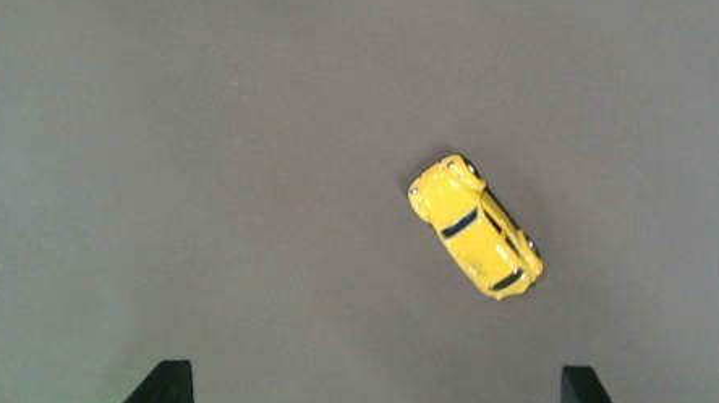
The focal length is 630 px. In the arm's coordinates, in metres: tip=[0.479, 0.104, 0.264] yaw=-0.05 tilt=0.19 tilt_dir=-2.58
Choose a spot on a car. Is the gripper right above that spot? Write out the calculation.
Car: at (454, 199)
Spot straight below the gripper: (465, 149)
Error right in the image ≈ -0.005 m
Error up in the image ≈ -0.027 m
Image right, in the arm's axes = (cos(yaw), sin(yaw)) = (cos(-0.05), sin(-0.05)) = (0.999, -0.050)
Image up, in the arm's axes = (-sin(yaw), cos(yaw)) = (0.050, 0.999)
Move = error right · image right + error up · image up = -0.005 · (0.999, -0.050) + (-0.027) · (0.050, 0.999) = (-0.006, -0.027) m
Goal = tip + move = (0.479, 0.104) + (-0.006, -0.027) = (0.473, 0.077) m
Length of the move = √((-0.006)² + (-0.027)²) = 0.028 m
Lined up (within 0.02 m)? 0.028 ≥ 0.02, so no
